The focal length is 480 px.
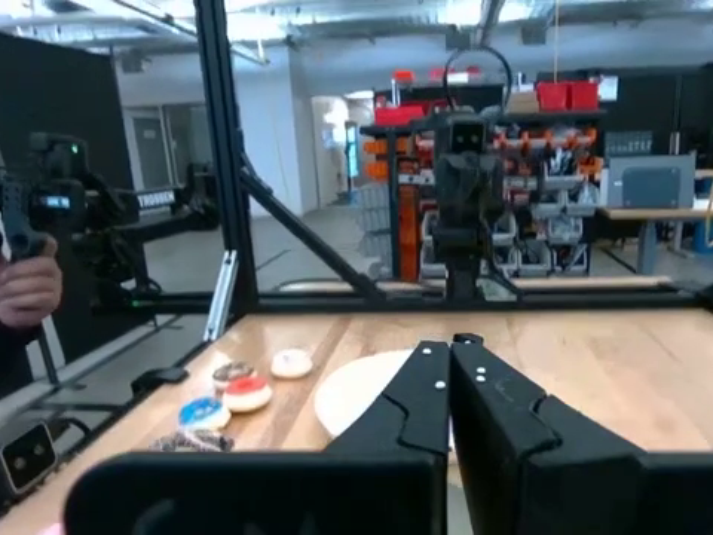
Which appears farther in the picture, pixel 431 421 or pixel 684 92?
pixel 684 92

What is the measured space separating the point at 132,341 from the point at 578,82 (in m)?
2.90

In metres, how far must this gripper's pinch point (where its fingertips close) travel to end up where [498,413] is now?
0.04

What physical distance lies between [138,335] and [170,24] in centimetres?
293.2

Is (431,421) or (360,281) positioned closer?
(431,421)

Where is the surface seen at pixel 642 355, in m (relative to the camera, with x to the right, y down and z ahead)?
(0.341, 0.106, 0.542)

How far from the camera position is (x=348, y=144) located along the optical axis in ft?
16.20

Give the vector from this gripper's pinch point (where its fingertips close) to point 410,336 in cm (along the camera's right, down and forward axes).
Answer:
(5.6, 7.7, 55.7)

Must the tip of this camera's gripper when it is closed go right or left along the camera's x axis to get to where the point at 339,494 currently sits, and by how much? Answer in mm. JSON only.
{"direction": "left", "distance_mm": 22}

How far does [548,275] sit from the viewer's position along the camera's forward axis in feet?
7.23

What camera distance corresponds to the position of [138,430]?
49.0 cm

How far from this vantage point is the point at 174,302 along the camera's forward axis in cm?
88.2

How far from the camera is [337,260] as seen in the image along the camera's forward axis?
2.539 feet

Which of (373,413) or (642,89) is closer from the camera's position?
(373,413)

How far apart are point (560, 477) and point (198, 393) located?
1.834 ft

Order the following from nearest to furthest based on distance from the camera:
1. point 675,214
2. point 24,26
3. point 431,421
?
point 431,421 < point 675,214 < point 24,26

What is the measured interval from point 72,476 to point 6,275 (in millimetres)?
237

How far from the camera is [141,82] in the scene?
4.74 metres

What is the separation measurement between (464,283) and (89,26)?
17.040 feet

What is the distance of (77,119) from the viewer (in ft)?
8.98

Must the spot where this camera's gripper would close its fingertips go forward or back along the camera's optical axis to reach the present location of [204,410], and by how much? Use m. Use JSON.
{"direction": "forward", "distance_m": 0.373}

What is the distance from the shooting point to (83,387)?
2571mm

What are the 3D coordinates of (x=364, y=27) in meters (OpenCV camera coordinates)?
(0.088, -2.333, 4.686)

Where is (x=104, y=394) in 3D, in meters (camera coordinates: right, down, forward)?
(-1.233, 0.627, 2.479)

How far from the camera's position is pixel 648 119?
3465 mm

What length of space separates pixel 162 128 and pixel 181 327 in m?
2.31

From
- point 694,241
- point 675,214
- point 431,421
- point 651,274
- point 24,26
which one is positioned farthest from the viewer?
point 24,26
